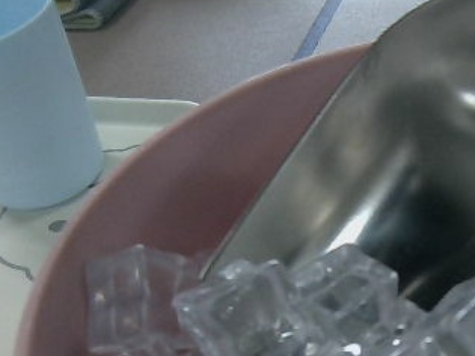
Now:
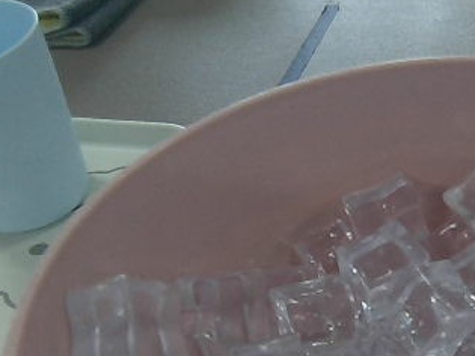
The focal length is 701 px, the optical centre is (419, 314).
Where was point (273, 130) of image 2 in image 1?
[290, 95]
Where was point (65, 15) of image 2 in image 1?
out of view
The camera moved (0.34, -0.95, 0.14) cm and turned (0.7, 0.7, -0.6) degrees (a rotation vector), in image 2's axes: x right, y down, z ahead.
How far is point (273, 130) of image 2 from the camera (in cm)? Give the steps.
Same point in image 1: (290, 95)
Lens distortion: small
With the camera's turn undone = (290, 95) rotated by (-0.7, -0.7, 0.6) degrees = (284, 102)
Parallax in y = 102 − 130 = -28 px
Pixels from centre = 102 − 314 = -212 px
Depth = (focal length × move down − pixels from centre × move ahead) / parallax = (701 × (-0.95) − (-212) × 0.14) / (-28) = (-665.95 − (-29.68)) / (-28) = -636.27 / (-28) = 22.7 cm
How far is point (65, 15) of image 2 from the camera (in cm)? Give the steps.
Same point in image 1: out of view, so can't triangulate
Estimated depth ≈ 46.8 cm
